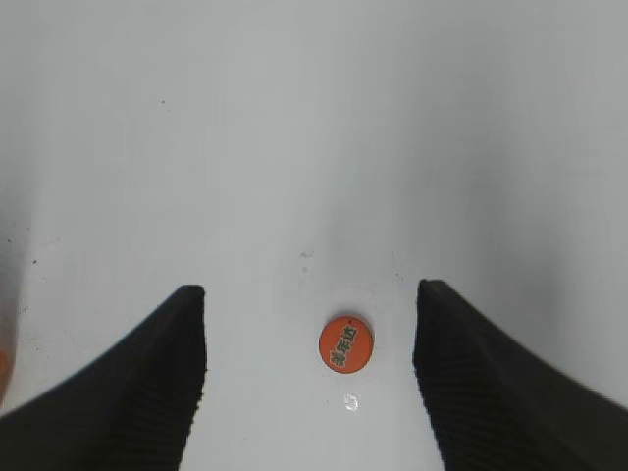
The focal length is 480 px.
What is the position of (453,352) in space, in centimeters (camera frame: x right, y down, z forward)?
(2.7, 2.6, 9.4)

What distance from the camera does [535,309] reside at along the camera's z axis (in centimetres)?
25.3

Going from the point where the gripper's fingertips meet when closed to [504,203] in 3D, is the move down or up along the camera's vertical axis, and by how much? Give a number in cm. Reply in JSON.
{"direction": "up", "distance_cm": 3.3}

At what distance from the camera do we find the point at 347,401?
265 millimetres

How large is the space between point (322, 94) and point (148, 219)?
13.2 cm

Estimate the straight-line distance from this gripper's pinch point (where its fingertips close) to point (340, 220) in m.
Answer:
0.159

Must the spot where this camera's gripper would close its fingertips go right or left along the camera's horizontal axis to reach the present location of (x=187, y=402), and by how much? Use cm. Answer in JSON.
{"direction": "left", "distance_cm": 2.7}

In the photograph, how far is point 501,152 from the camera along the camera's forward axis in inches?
10.44

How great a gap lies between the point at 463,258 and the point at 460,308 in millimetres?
169

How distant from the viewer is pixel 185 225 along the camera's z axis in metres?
0.295

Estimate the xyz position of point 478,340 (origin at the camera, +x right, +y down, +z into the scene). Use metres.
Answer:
(0.030, 0.023, 0.089)

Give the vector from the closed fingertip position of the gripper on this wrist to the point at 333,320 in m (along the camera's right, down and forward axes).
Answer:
(0.011, 0.032, 0.149)

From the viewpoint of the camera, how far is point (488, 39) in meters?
0.273

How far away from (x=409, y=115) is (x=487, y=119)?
0.139ft

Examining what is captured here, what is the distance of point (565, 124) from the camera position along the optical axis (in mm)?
260

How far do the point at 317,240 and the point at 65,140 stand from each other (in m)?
0.181

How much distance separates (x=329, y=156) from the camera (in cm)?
28.3

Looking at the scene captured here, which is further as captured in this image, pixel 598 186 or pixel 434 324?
pixel 598 186

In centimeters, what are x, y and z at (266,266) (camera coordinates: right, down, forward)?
(-2.9, 2.9, 28.3)

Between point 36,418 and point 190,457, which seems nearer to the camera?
point 36,418

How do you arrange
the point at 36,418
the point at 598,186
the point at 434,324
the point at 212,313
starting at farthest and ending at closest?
the point at 212,313
the point at 598,186
the point at 434,324
the point at 36,418

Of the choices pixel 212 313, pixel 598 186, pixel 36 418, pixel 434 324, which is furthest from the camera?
pixel 212 313

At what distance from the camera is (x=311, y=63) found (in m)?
0.292

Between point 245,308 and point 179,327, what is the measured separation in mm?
187

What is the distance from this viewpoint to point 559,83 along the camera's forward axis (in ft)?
0.864

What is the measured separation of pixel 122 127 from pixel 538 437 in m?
0.305

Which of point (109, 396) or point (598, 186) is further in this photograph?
point (598, 186)
